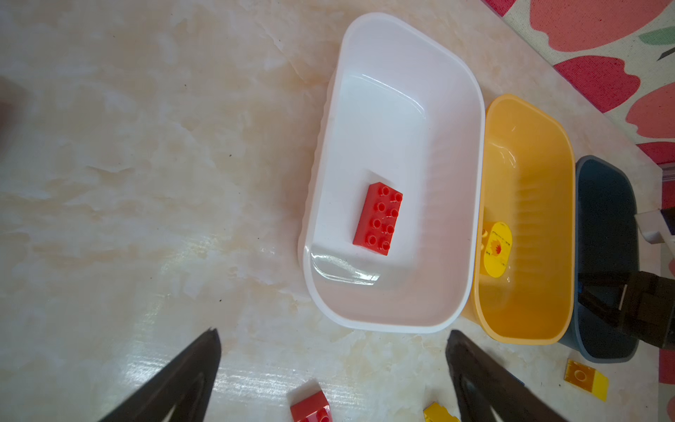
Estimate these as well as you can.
To spot the yellow tub located at (519, 305) near the beginning of an edge-to-edge sweep of the photo, should the sweep begin at the left or right edge? right
If only the gripper can be moved, which way, right or left, should it go in the camera image to line up with the red lego located at (378, 214)? right
If the gripper pulled the red lego located at (378, 214) sideways toward itself, which way would the red lego located at (378, 214) slide, left or right, from the camera's view? left
